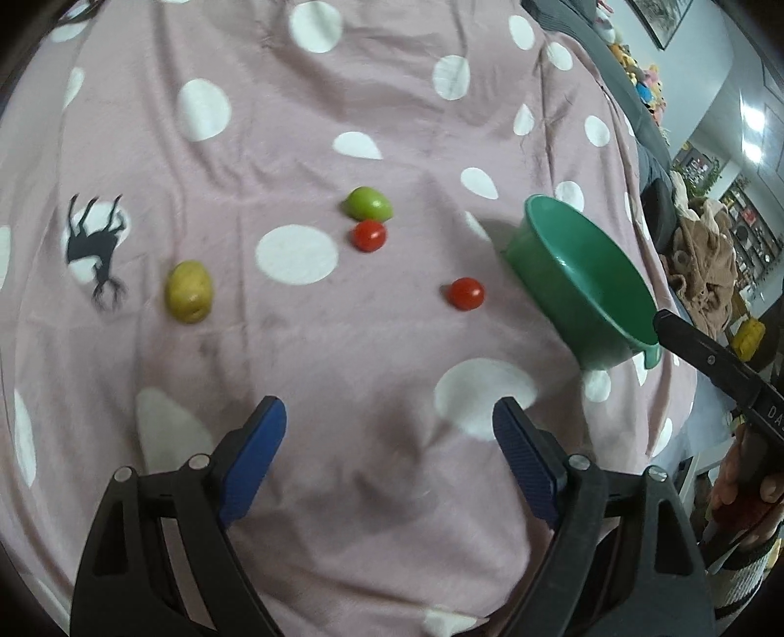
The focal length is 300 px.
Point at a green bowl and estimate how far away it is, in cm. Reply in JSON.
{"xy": [583, 253], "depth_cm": 35.2}
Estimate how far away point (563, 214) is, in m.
0.330
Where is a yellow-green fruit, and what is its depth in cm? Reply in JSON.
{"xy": [189, 286], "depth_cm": 15.4}
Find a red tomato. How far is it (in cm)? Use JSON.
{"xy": [466, 293], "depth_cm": 23.6}
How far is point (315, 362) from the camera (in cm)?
18.2
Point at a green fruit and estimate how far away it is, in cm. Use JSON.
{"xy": [366, 202], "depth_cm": 26.2}
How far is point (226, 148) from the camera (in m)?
0.218
